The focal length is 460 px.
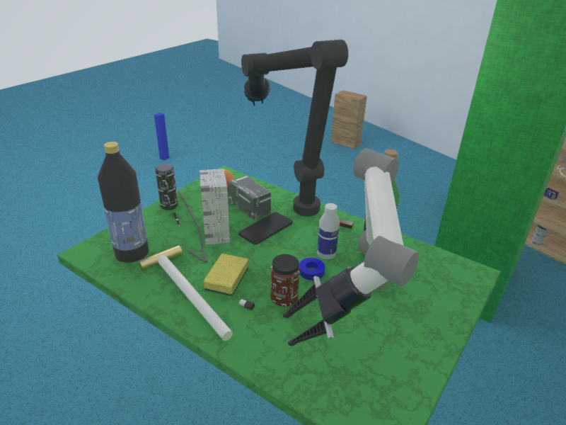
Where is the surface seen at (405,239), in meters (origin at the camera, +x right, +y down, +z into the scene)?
(0.347, 0.075, 1.305)

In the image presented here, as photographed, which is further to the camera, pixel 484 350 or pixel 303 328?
pixel 484 350

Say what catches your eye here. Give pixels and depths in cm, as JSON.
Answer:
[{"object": "hammer", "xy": [186, 288], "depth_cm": 107.7}, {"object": "box", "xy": [250, 197], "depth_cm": 133.7}, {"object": "jar", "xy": [284, 280], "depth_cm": 101.8}]

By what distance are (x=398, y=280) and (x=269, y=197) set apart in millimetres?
691

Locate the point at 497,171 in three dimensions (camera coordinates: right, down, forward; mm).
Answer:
(894, -172, 1920)

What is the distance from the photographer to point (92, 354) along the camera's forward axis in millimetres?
2050

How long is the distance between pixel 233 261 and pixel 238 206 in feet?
0.955

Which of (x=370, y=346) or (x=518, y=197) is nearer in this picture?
(x=370, y=346)

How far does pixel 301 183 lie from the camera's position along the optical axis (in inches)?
53.50

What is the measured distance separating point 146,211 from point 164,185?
0.107 metres

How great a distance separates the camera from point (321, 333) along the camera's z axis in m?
0.821

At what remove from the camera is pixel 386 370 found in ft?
3.037

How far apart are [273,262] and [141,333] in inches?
54.06

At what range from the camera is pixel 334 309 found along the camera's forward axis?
79.9cm

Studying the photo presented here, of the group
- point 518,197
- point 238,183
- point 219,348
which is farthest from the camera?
point 518,197

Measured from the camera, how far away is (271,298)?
3.529 feet

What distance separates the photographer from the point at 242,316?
104.1 centimetres

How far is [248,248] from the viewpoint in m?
1.251
